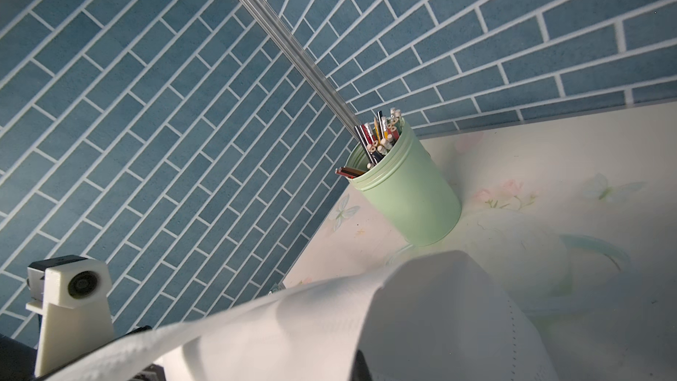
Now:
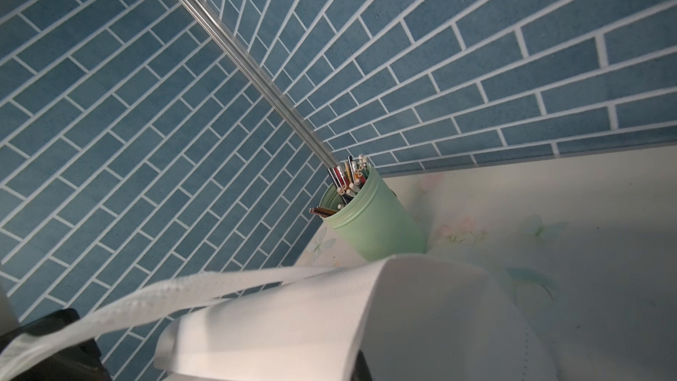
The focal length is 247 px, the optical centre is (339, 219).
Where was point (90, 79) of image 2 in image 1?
[106, 35]
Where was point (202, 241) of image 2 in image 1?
[225, 207]
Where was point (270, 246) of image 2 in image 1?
[291, 214]
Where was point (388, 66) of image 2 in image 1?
[426, 3]
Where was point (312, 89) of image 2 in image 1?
[336, 40]
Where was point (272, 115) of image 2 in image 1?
[292, 74]
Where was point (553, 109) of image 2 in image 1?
[636, 44]
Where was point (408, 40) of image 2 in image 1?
out of view
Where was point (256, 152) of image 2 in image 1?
[276, 115]
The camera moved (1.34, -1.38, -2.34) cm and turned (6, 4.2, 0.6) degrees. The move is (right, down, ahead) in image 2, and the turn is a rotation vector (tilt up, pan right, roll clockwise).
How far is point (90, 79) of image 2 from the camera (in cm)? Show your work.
Same point in image 1: (106, 35)
Lens distortion: small, but non-square pixels can throw off triangulation
Depth by eye ≈ 51.6 cm
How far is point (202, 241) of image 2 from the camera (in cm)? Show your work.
Same point in image 1: (225, 207)
Lens distortion: small
Corrected for the turn = (225, 207) rotated by (-6, -4.2, -0.6) degrees = (202, 234)
Disparity in y = 234 − 241 = -7 px, too small to triangulate
Depth by eye ≈ 64.6 cm
